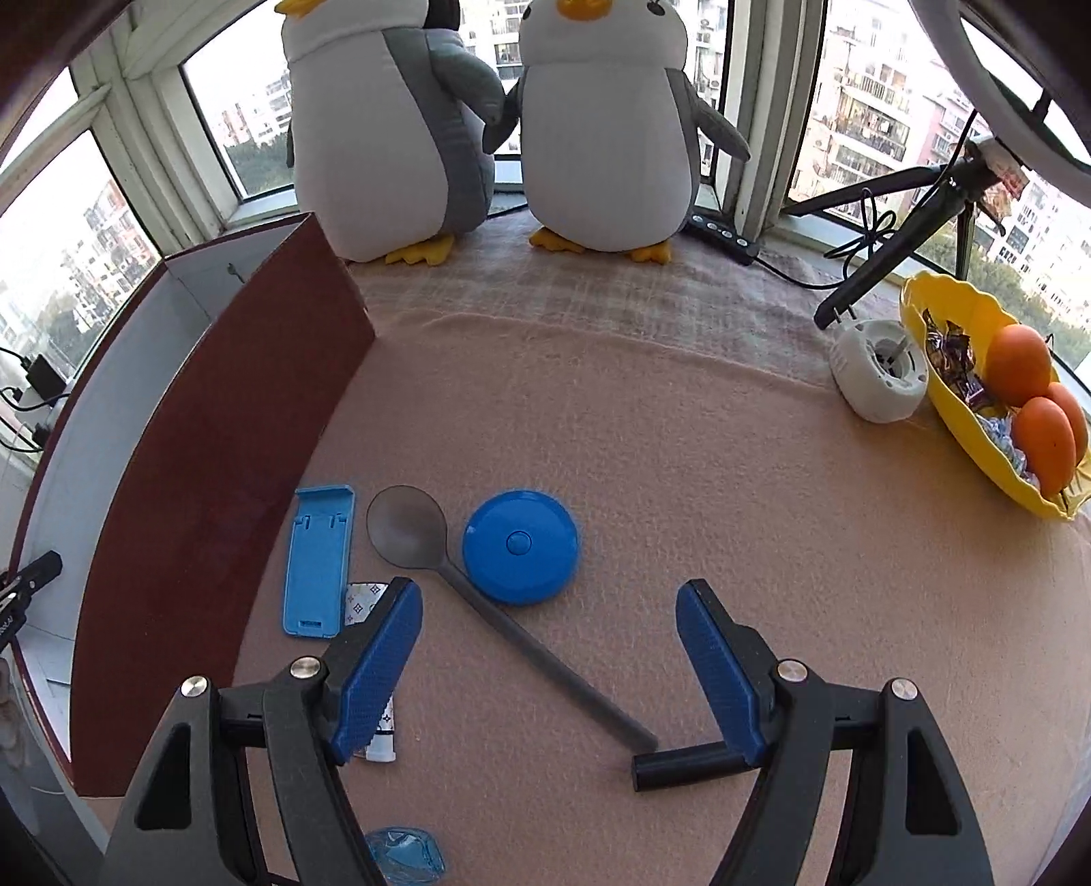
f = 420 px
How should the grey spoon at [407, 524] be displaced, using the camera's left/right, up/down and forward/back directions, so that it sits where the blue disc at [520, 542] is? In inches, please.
2.1 inches to the right; 0.2 inches down; 0.5 inches back
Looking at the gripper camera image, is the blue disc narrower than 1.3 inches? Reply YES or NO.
NO
